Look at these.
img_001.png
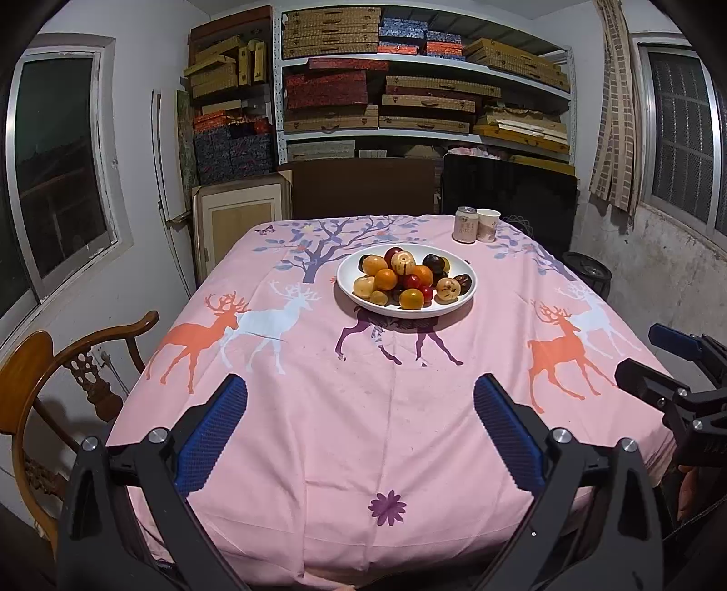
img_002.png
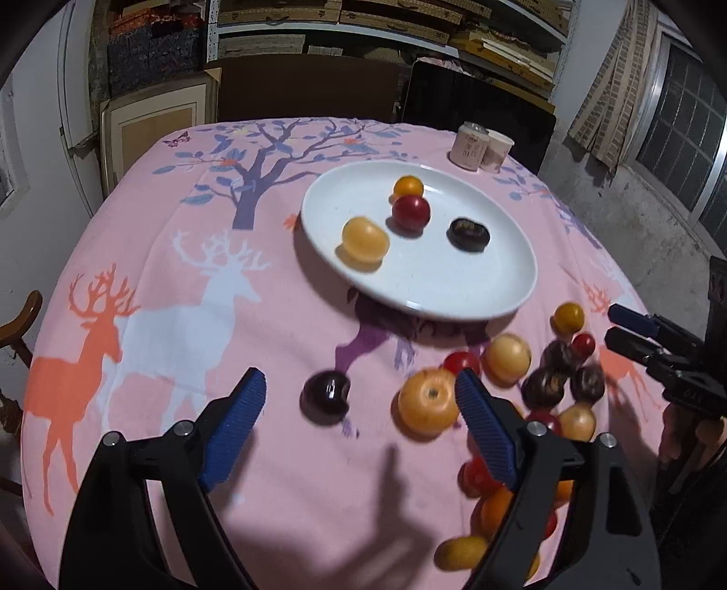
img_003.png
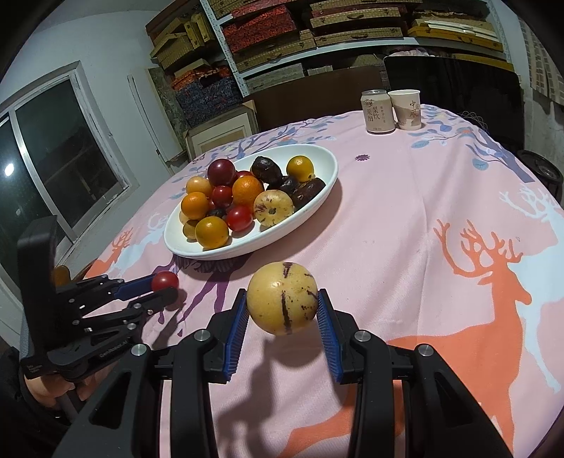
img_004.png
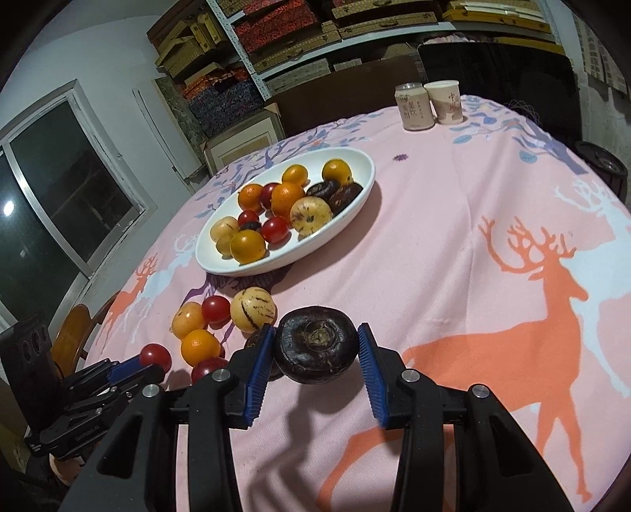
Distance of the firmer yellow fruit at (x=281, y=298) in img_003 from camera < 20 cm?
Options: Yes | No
Yes
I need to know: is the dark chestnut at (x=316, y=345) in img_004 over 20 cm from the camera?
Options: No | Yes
No
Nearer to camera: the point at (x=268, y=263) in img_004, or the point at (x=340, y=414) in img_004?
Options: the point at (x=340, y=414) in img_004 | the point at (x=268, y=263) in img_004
the point at (x=340, y=414) in img_004
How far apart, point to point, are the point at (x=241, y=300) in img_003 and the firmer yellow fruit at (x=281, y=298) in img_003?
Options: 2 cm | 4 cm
2 cm
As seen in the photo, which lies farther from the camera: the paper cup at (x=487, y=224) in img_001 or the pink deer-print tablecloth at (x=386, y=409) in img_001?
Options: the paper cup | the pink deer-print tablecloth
the paper cup
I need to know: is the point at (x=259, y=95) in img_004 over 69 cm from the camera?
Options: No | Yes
Yes
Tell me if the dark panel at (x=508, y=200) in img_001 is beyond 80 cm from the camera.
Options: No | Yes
Yes
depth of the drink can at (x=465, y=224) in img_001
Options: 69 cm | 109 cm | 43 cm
69 cm
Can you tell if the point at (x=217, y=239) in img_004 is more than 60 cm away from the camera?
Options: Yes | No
No
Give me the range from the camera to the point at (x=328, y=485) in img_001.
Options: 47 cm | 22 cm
22 cm
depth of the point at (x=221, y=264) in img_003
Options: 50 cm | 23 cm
23 cm
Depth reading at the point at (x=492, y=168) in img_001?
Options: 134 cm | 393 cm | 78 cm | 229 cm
134 cm
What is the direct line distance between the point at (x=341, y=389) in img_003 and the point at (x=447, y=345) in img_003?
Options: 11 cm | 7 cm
7 cm
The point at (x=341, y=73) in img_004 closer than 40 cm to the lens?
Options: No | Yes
No
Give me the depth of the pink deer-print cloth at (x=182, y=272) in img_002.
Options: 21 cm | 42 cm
21 cm
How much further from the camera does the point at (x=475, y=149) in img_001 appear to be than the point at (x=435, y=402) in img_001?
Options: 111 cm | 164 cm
111 cm
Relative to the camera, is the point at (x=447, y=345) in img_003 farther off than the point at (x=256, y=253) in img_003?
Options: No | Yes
No
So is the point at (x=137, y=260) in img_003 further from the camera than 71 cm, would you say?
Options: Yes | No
No
